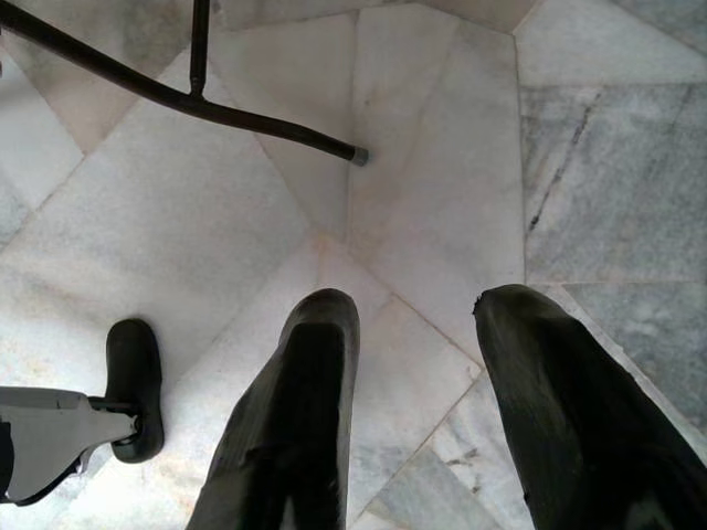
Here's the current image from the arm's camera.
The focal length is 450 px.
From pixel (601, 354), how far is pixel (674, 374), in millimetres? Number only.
712

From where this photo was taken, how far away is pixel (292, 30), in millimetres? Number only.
637

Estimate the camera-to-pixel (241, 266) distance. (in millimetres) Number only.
647

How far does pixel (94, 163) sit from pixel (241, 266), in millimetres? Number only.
260

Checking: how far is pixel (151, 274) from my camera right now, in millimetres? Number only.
651

